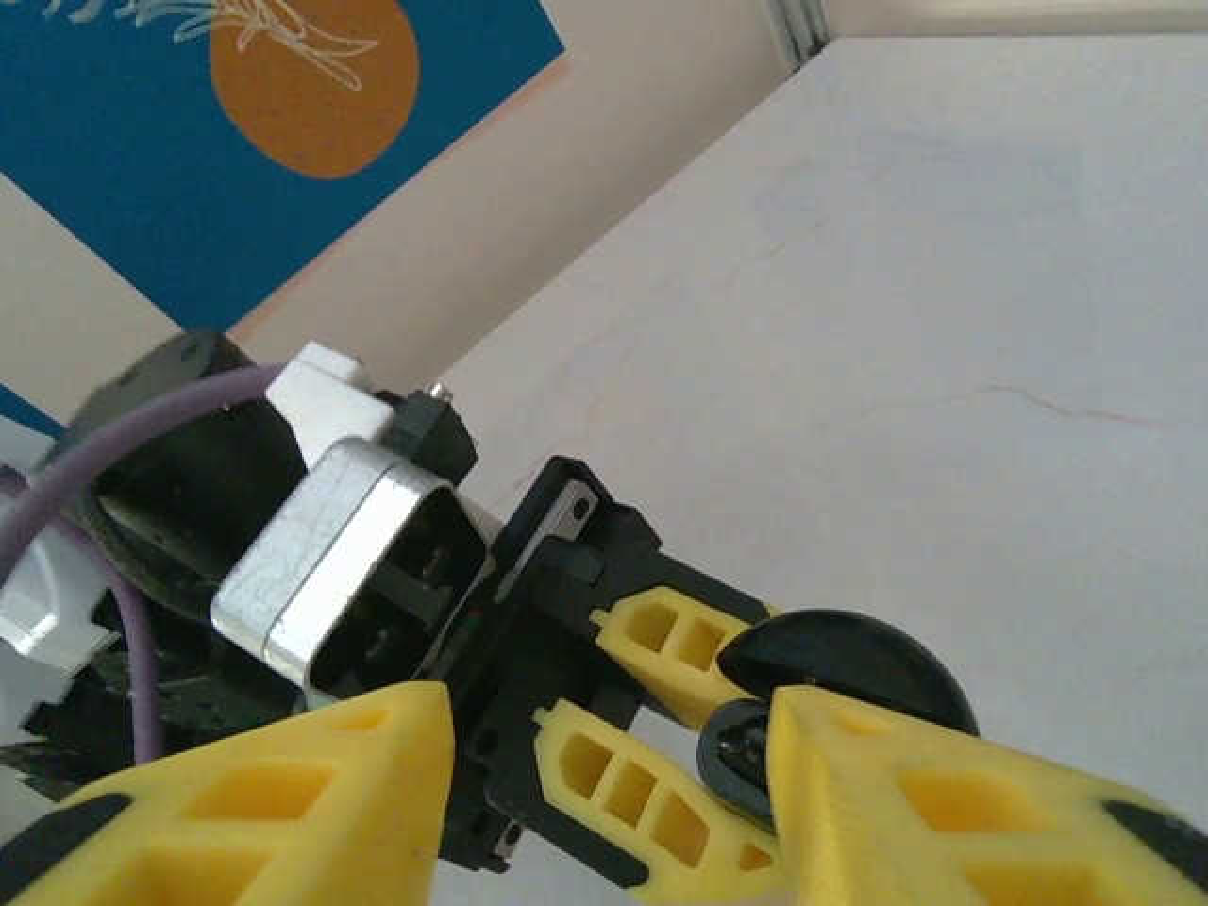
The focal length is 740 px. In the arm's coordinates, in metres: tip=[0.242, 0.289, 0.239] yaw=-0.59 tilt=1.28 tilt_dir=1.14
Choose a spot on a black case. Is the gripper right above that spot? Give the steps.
Black case: at (840, 671)
Spot straight below the gripper: (778, 865)
Offset right in the image ≈ 0.023 m
Offset up in the image ≈ 0.021 m
Image right, in the arm's axes = (cos(yaw), sin(yaw)) = (cos(-0.59), sin(-0.59)) = (0.831, -0.556)
Image up, in the arm's axes = (-sin(yaw), cos(yaw)) = (0.556, 0.831)
Move = offset right × image right + offset up × image up = 0.023 × (0.831, -0.556) + 0.021 × (0.556, 0.831) = (0.031, 0.005) m
Goal = tip + move = (0.242, 0.289) + (0.031, 0.005) = (0.273, 0.294) m
Distance to move = √(0.031² + 0.005²) = 0.031 m
Lined up (within 0.02 m)? 0.031 ≥ 0.02, so no
